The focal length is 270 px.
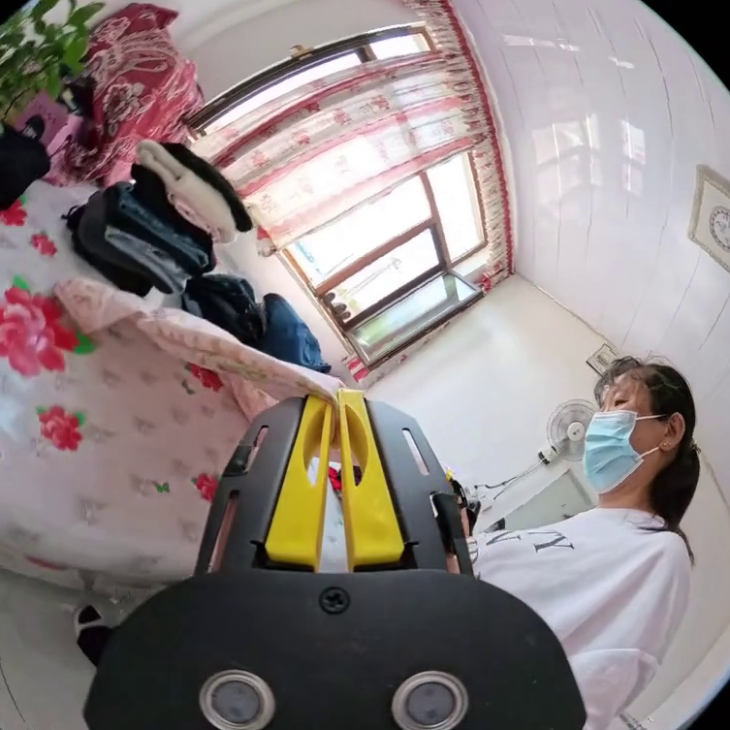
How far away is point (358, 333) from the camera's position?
3299mm

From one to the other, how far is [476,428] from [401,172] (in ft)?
7.990

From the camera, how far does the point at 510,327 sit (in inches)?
115.18

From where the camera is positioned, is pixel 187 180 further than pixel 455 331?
No

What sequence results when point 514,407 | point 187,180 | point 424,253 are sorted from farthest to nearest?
point 424,253
point 514,407
point 187,180

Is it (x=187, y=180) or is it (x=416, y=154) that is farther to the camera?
(x=416, y=154)

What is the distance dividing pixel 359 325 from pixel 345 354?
0.404m

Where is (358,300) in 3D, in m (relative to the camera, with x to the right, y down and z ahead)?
(-0.073, -0.754, 3.122)

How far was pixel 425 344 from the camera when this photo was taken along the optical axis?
3.181 metres

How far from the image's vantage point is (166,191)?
53.7cm

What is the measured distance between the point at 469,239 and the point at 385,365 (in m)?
1.893

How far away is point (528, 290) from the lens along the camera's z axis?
308.5 centimetres

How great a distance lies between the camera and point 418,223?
2.722 meters

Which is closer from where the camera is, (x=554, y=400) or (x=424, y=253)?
(x=554, y=400)

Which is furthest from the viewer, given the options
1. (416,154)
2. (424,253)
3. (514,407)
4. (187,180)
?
(424,253)

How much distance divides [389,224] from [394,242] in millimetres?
216

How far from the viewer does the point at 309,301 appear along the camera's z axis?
2.590 meters

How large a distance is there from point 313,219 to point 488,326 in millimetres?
2207

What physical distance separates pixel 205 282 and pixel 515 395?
107.13 inches

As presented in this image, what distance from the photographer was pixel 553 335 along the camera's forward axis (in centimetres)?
265.7

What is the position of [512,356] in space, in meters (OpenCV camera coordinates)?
(1.593, -0.119, 2.736)

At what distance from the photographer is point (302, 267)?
2537mm

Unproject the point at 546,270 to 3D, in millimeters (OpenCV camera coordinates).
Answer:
(2107, -1116, 2711)
